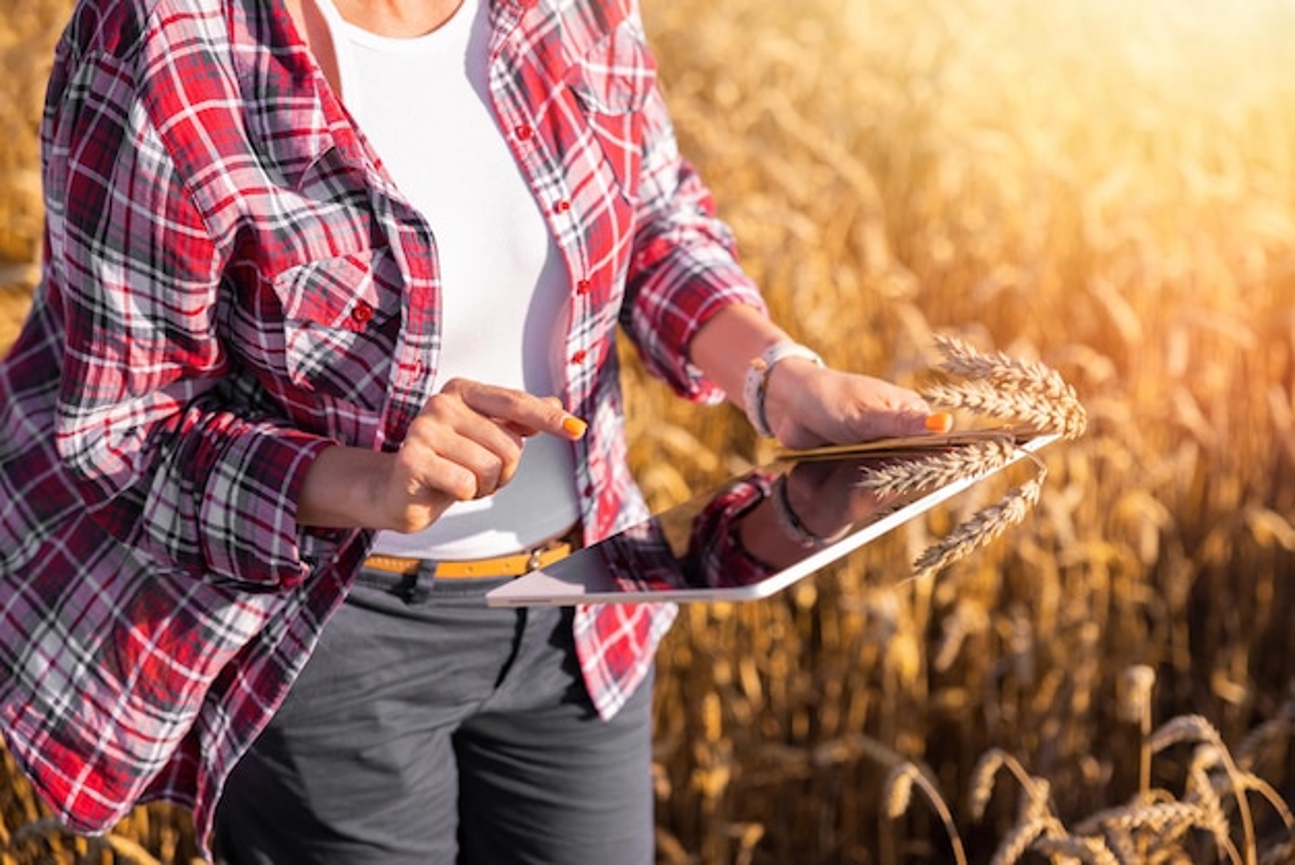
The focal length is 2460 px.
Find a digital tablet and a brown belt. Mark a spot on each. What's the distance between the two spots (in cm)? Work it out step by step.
Digital tablet: at (772, 532), depth ≈ 117.4 cm
Brown belt: at (480, 563), depth ≈ 124.0 cm
Difference in the image plane ≈ 14.5 cm
Depth difference = 124.0 − 117.4 = 6.6 cm
Distance = √(difference in the image plane² + depth difference²) = √(14.5² + 6.6²) = 15.9 cm
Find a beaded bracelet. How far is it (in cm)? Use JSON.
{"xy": [762, 379], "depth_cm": 124.8}
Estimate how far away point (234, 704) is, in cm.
123.3
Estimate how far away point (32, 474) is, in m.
1.222
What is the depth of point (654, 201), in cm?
132.4
